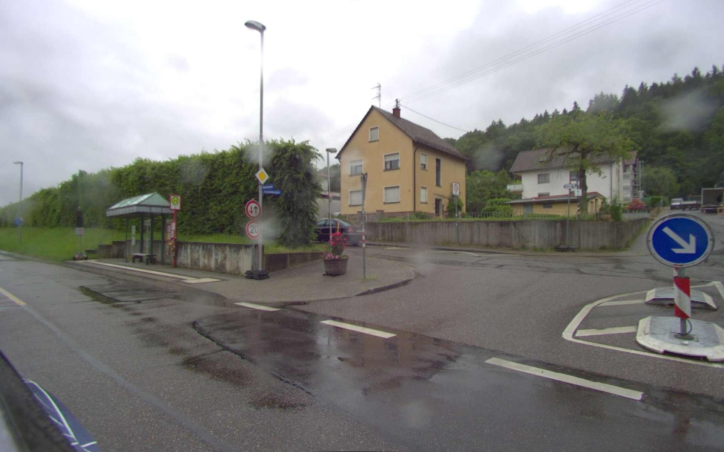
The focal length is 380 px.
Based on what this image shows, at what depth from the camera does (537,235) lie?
16.8m

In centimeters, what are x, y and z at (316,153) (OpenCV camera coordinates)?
(-162, -280, 1529)

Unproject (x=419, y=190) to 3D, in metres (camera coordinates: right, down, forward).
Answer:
(5.21, -2.74, 31.02)

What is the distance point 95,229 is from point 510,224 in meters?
30.2

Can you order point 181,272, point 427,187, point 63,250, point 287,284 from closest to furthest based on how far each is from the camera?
point 287,284 → point 181,272 → point 63,250 → point 427,187

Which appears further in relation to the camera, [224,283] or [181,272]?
[181,272]

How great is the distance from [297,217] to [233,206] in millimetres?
4077

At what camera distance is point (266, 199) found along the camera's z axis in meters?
15.4

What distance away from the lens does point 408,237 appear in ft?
69.7

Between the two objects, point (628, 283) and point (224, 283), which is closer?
point (628, 283)

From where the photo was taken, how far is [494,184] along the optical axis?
258ft

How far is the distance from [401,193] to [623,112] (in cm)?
2596

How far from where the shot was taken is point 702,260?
15.2 feet

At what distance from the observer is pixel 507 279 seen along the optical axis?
9953 millimetres

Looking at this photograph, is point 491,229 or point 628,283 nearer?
point 628,283

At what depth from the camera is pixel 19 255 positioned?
98.0ft

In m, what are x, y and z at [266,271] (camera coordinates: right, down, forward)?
(-2.83, 1.45, 11.90)

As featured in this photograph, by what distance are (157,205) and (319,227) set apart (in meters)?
7.13

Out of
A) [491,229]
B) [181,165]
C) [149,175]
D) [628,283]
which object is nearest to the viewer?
[628,283]

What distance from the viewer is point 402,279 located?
1008 cm

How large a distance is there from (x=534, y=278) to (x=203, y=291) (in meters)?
8.74

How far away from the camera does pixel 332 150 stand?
15.5 m

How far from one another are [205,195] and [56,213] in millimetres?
29955
